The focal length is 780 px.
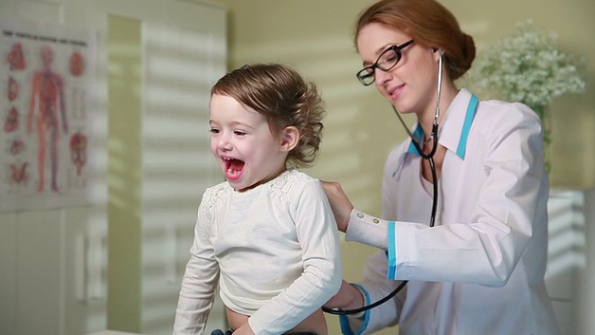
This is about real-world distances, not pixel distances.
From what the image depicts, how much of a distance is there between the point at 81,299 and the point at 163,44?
1035 mm

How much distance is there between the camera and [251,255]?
1.30 metres

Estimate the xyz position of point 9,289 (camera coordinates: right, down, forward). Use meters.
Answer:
(-0.91, 0.39, 2.47)

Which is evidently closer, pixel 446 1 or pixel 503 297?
pixel 503 297

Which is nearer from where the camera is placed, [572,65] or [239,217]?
[239,217]

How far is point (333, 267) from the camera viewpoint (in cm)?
124

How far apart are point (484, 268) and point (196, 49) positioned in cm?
213

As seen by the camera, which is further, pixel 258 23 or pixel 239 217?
pixel 258 23

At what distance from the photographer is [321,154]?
3555mm

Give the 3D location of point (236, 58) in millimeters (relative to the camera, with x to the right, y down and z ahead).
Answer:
(-299, -532, 3832)

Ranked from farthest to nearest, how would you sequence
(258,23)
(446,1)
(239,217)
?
1. (258,23)
2. (446,1)
3. (239,217)

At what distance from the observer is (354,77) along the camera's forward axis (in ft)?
11.3

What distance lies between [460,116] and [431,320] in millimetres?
462

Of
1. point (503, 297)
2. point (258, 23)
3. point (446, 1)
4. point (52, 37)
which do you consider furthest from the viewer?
point (258, 23)

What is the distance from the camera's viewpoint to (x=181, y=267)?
320 centimetres

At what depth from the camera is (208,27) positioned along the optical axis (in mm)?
3371

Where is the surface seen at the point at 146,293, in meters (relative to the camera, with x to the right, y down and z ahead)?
(-0.59, 0.49, 3.04)

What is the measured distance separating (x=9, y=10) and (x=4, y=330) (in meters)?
1.00

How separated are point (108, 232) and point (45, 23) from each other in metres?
0.78

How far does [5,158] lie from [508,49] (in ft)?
5.57

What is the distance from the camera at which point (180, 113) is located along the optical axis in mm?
3189

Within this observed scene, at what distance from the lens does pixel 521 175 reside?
1.52 m

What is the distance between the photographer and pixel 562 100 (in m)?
2.90
